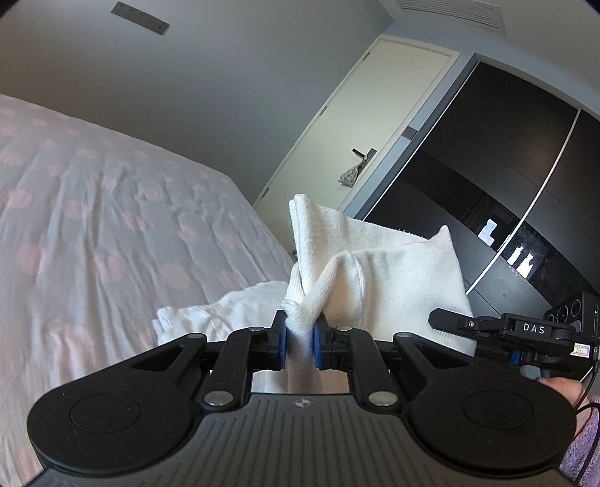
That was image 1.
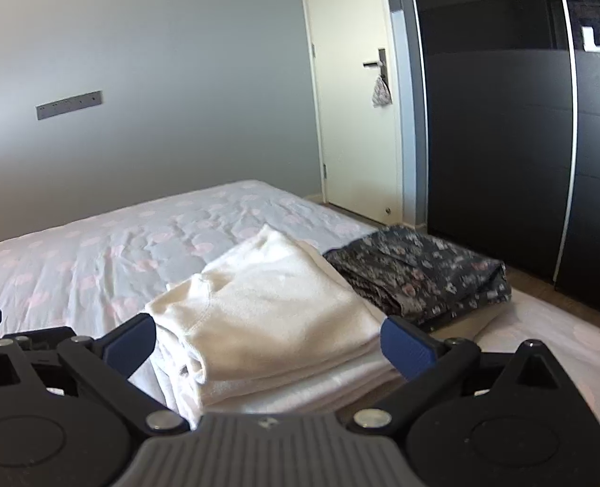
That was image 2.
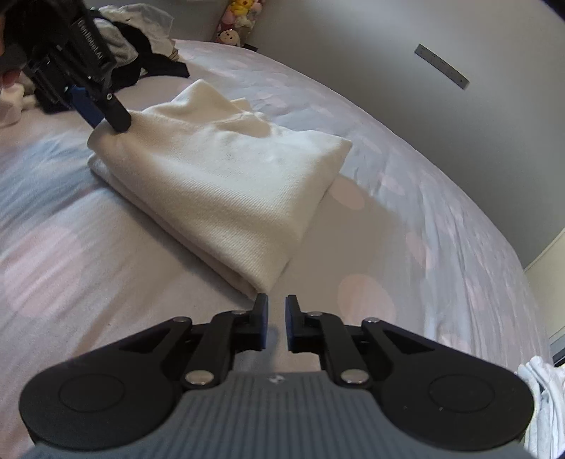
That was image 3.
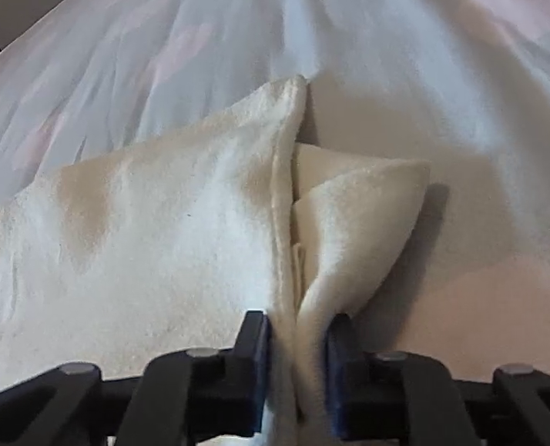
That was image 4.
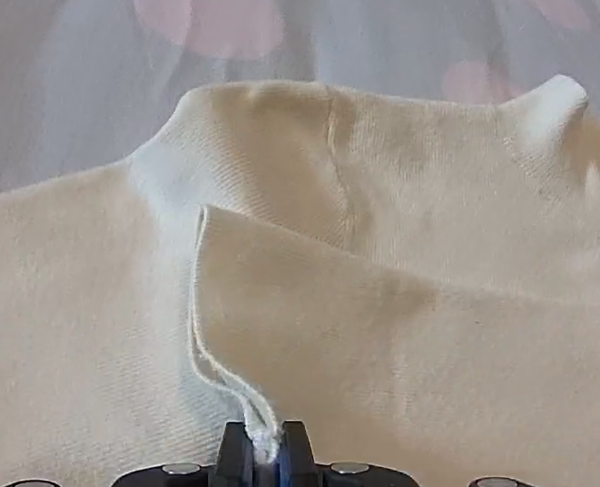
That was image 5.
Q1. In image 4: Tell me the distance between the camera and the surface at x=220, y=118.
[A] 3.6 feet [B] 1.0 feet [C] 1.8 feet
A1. [B] 1.0 feet

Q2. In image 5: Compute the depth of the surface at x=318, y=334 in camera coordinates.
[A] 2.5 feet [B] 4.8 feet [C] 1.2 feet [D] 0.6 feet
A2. [D] 0.6 feet

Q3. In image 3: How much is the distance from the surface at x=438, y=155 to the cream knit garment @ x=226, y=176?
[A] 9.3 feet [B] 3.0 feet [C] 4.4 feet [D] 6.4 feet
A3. [D] 6.4 feet

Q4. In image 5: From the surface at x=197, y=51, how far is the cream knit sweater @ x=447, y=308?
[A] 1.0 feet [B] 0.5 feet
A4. [B] 0.5 feet

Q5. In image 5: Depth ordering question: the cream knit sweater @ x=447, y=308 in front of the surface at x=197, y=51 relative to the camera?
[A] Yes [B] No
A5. [A] Yes

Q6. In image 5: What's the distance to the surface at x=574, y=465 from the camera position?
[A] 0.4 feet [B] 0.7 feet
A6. [B] 0.7 feet

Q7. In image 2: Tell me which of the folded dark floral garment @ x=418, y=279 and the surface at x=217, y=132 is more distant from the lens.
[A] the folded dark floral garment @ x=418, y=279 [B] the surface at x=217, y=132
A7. [B] the surface at x=217, y=132

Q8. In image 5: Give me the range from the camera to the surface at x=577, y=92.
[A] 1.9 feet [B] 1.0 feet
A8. [B] 1.0 feet

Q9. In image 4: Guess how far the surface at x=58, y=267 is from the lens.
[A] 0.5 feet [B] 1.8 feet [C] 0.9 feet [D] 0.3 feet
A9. [C] 0.9 feet

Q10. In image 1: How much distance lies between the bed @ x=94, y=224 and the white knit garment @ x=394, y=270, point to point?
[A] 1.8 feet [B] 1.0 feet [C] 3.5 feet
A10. [A] 1.8 feet

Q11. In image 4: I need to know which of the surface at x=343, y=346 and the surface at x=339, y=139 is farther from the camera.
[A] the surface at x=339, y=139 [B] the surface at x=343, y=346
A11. [A] the surface at x=339, y=139

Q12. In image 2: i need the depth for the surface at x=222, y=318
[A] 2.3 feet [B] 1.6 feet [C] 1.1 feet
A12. [C] 1.1 feet

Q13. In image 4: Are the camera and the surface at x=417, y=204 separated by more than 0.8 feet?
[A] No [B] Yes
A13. [A] No

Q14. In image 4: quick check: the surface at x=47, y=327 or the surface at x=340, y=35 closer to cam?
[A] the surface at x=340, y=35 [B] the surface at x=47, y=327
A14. [B] the surface at x=47, y=327

